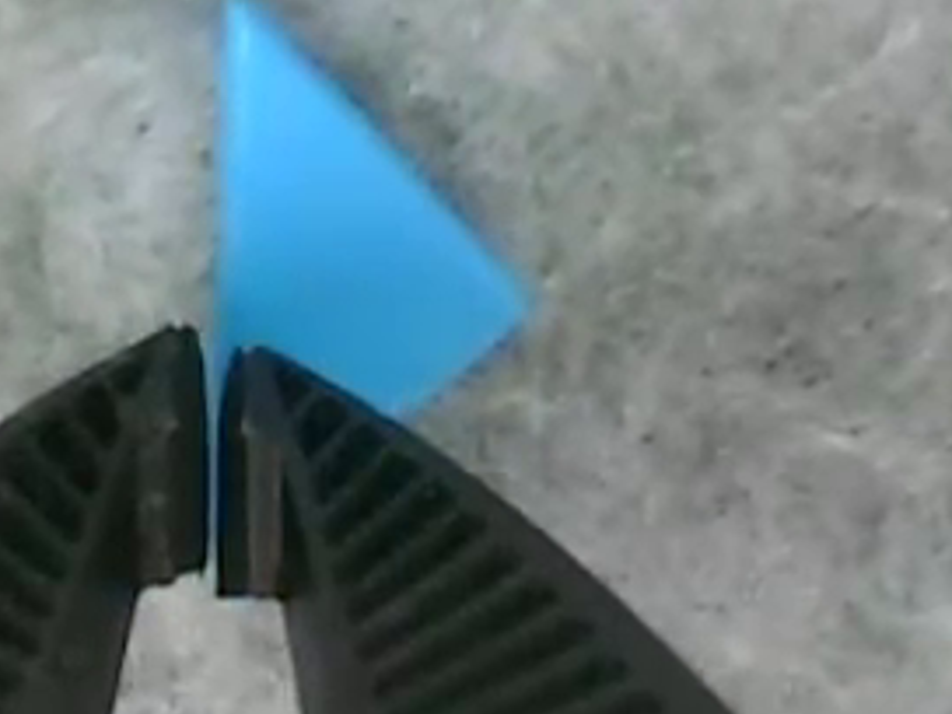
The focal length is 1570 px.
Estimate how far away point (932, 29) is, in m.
0.129
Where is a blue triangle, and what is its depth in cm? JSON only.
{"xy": [355, 274], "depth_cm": 12.3}
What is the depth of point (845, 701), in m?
0.145
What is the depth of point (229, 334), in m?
0.125
